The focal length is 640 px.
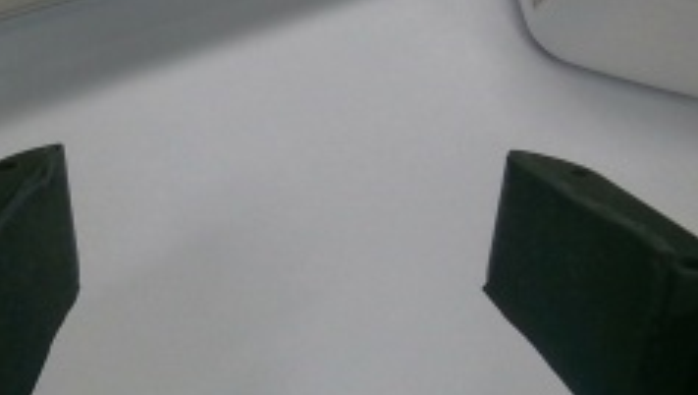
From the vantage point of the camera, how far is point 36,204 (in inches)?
3.46

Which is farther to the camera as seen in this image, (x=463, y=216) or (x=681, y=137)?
(x=681, y=137)

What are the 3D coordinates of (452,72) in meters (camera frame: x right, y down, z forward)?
(0.045, -0.057, 0.304)

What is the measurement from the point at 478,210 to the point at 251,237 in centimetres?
9.5

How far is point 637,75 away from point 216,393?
0.847ft

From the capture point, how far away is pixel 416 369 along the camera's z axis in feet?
0.689

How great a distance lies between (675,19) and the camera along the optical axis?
30.2 centimetres

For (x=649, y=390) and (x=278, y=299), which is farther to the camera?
(x=278, y=299)

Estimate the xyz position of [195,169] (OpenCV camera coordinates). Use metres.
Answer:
(-0.054, -0.010, 0.220)

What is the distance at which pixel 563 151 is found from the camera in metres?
0.301

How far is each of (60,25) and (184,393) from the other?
5.90 inches

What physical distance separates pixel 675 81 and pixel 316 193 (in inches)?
7.95

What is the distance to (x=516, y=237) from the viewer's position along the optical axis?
0.361 feet

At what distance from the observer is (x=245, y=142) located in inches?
9.26

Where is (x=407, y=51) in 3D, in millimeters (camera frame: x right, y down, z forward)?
(25, -66, 301)

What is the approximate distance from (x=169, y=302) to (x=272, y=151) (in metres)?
0.074

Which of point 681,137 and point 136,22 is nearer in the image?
point 136,22

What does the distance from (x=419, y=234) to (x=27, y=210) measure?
0.566ft

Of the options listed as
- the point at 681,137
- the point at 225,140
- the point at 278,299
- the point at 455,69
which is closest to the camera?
the point at 278,299

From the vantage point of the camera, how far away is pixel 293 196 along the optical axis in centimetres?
23.0

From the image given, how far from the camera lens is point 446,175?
0.265 meters

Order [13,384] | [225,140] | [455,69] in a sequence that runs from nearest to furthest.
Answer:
1. [13,384]
2. [225,140]
3. [455,69]

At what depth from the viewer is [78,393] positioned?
0.164m
